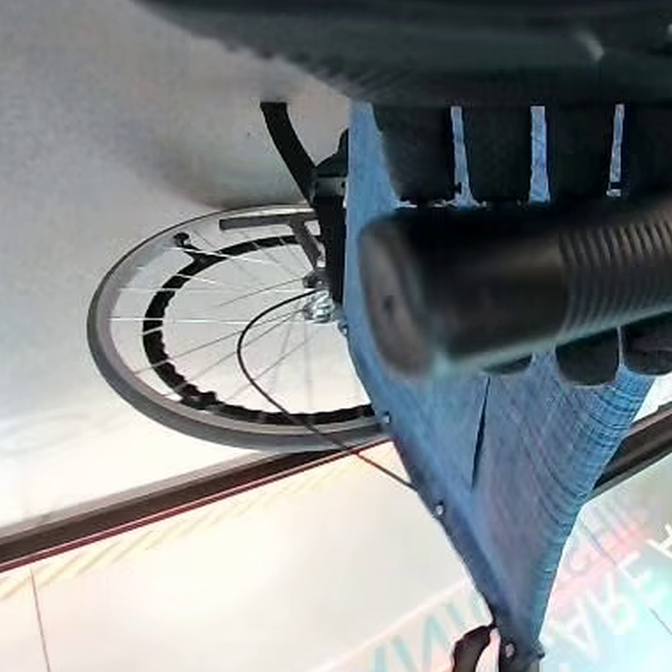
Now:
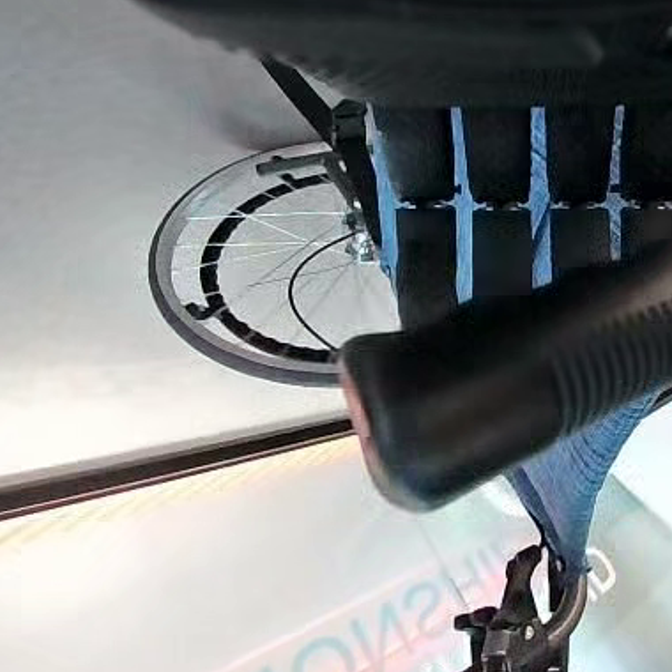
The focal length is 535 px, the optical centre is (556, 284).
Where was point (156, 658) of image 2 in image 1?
[268, 585]
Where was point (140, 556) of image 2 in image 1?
[229, 512]
